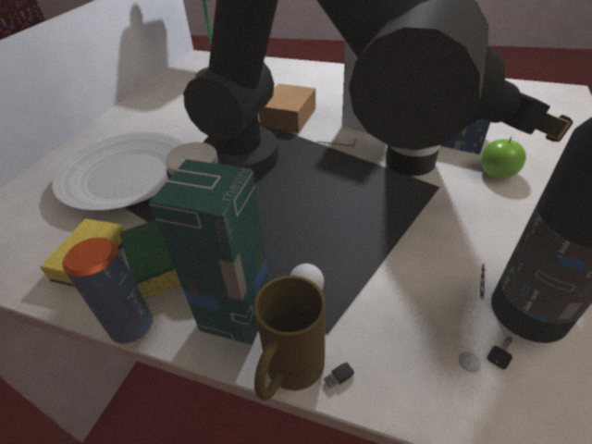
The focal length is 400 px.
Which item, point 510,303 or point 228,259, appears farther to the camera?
point 510,303

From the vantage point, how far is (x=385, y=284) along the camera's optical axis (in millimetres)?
521

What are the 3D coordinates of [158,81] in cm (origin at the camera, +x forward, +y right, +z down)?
(101.8, -35.3, -36.0)

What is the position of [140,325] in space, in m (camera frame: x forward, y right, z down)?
(0.464, -0.182, 0.121)

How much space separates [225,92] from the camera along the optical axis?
0.59m

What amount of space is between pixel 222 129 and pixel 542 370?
1.756ft

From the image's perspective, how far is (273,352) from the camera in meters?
0.35

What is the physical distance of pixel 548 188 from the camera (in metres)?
0.37

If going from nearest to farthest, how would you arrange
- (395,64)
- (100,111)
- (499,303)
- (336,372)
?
1. (395,64)
2. (336,372)
3. (499,303)
4. (100,111)

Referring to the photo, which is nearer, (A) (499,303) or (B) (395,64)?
(B) (395,64)

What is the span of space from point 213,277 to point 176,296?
6.23 inches

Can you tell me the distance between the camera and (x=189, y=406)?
1.11 m

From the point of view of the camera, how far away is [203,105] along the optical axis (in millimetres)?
619

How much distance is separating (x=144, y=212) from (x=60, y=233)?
129 millimetres

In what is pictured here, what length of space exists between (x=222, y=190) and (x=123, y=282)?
6.54 inches

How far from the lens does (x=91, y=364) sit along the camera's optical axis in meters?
1.03

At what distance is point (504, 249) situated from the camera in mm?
557
